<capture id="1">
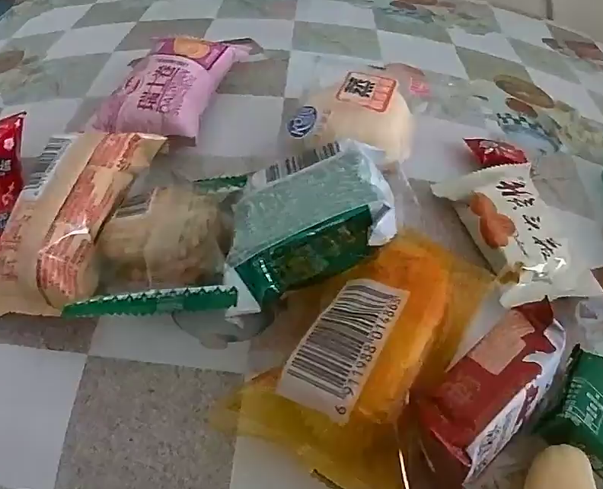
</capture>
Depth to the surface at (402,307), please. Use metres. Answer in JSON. {"result_m": 0.152}
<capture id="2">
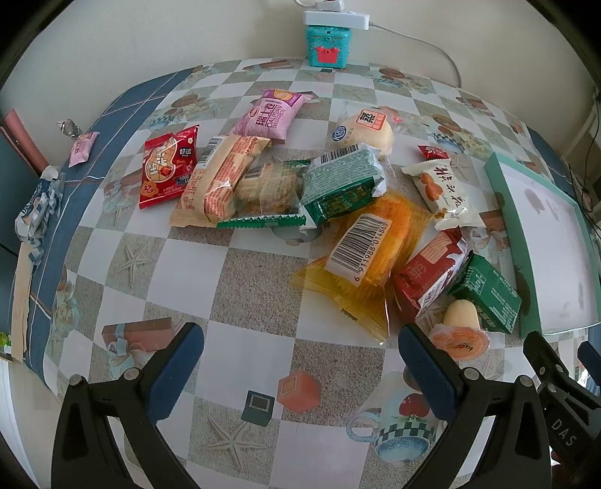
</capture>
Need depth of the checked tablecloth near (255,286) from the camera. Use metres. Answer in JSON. {"result_m": 0.172}
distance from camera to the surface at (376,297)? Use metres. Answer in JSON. {"result_m": 0.139}
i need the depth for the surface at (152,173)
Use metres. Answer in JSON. {"result_m": 0.183}
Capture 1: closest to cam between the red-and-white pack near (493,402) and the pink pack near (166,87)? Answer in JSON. {"result": "red-and-white pack"}
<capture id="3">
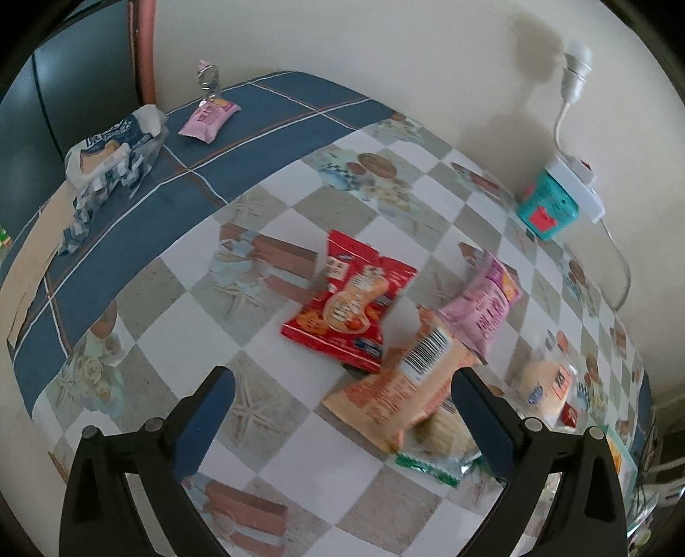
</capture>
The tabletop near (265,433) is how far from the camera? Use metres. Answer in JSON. {"result_m": 0.155}
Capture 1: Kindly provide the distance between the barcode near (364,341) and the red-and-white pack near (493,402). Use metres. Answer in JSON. {"result_m": 0.046}
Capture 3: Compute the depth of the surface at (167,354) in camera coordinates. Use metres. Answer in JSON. {"result_m": 0.160}
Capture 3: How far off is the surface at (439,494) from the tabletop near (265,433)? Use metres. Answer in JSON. {"result_m": 0.146}
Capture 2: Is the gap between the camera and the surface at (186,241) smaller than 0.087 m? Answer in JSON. {"result": false}
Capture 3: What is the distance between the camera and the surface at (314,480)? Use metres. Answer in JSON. {"result_m": 0.147}
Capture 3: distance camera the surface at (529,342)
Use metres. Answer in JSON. {"result_m": 0.235}
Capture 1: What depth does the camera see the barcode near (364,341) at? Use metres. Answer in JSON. {"result_m": 0.144}
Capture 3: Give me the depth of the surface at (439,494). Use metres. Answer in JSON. {"result_m": 0.155}
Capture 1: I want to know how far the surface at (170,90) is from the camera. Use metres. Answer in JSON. {"result_m": 0.235}
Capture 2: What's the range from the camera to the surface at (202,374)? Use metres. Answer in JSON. {"result_m": 0.146}
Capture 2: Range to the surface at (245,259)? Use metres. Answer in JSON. {"result_m": 0.181}
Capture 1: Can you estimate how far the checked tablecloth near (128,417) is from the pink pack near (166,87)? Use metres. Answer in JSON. {"result_m": 0.170}
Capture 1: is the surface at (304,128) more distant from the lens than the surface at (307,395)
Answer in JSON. {"result": true}
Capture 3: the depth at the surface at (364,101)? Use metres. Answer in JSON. {"result_m": 0.390}
